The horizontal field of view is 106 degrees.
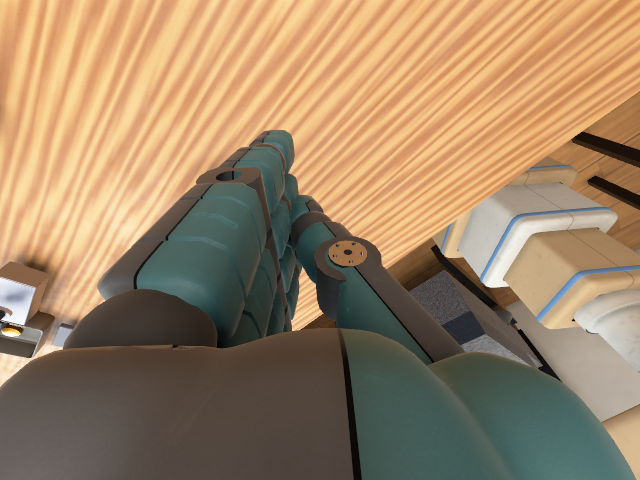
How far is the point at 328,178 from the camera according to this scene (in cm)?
34.8

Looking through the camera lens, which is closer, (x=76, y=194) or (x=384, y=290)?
(x=384, y=290)

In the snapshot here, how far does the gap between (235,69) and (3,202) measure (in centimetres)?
37.6

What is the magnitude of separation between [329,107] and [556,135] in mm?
316

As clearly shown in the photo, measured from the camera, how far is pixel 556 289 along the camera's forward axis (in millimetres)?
564

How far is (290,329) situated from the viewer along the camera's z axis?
0.515ft

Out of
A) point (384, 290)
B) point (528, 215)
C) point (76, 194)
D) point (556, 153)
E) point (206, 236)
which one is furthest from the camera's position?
point (556, 153)

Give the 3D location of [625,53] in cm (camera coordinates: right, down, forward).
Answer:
(34.9, -21.3, 27.8)

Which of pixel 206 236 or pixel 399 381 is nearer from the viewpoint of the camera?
pixel 399 381

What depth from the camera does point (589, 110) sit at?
315 mm

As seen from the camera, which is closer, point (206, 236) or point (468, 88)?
point (206, 236)

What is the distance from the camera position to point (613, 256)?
54.1 centimetres

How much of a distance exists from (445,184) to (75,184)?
520mm

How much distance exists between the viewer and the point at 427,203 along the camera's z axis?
0.39m

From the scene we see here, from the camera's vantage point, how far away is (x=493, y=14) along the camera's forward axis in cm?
24.8

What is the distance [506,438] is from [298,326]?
1.917 feet

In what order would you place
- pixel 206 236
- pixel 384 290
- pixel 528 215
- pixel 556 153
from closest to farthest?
1. pixel 206 236
2. pixel 384 290
3. pixel 528 215
4. pixel 556 153

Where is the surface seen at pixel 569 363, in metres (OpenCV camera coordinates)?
(1.650, 0.817, 1.610)

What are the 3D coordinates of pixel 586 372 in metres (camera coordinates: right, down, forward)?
(1.683, 0.837, 1.538)

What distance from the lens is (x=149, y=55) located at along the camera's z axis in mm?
248

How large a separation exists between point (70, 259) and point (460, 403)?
572 millimetres

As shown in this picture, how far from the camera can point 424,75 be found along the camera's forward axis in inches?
10.90

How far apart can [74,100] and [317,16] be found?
0.906ft
